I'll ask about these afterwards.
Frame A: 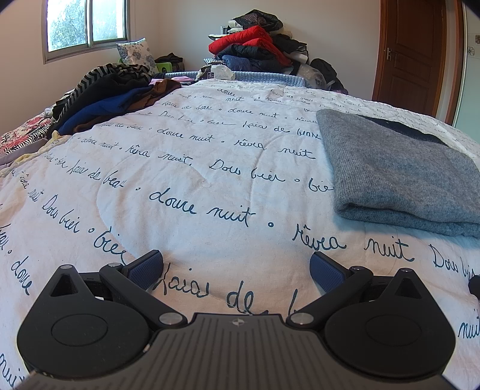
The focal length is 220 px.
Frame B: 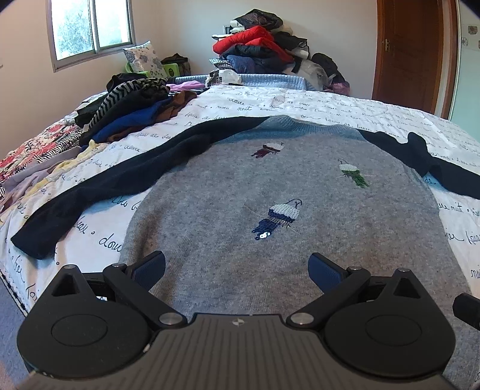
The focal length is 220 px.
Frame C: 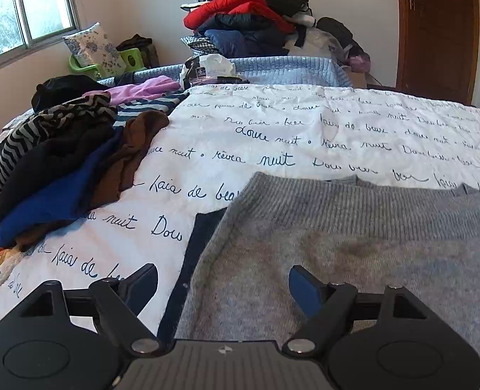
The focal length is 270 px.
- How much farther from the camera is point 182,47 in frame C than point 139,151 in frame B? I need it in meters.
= 1.841
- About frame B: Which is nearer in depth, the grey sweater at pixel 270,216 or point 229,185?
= grey sweater at pixel 270,216
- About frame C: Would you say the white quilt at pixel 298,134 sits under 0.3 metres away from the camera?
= no
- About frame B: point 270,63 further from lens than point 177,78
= yes
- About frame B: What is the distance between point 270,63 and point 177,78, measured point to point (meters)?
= 0.888
